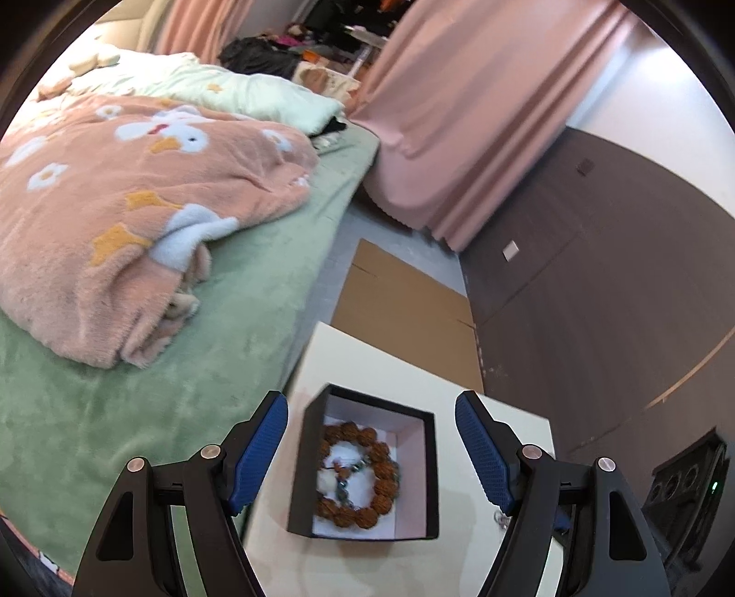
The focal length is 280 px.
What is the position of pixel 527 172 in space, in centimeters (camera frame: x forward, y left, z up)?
(134.7, -95.0, 89.0)

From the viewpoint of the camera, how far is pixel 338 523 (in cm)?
18.1

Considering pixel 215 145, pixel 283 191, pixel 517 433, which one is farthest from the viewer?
pixel 283 191

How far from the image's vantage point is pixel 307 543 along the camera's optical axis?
0.168 metres

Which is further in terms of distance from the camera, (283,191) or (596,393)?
(596,393)

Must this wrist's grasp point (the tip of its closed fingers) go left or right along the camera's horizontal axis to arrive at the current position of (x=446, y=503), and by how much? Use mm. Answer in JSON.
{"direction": "right", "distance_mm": 83}

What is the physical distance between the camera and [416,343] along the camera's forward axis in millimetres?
1081

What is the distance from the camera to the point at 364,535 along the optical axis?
190mm

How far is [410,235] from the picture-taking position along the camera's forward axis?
165.7cm

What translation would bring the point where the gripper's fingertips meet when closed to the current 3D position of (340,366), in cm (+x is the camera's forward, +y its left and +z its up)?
(16.7, 3.1, -1.5)

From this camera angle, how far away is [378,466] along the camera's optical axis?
8.86 inches

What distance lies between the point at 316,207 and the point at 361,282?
26.22 inches

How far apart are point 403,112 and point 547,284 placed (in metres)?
1.090

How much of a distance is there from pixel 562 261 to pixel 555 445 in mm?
706

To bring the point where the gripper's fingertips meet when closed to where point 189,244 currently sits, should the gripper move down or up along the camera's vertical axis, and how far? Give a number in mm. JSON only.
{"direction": "up", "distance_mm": 107}

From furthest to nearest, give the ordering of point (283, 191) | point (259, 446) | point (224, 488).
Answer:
point (283, 191) → point (259, 446) → point (224, 488)

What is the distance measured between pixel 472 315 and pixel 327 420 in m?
1.311

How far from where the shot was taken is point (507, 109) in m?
1.007

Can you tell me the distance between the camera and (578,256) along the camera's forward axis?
0.859 metres

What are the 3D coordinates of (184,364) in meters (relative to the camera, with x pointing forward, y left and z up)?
(0.212, 0.165, -0.040)

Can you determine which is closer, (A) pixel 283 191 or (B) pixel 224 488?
(B) pixel 224 488

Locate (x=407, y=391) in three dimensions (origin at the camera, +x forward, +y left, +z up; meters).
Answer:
(0.322, -0.044, -0.084)

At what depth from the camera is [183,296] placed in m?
0.220

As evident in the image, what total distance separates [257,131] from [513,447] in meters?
0.536

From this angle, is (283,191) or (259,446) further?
(283,191)

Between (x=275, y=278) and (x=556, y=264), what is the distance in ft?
3.611

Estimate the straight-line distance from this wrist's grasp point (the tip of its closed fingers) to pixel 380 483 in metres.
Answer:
0.136
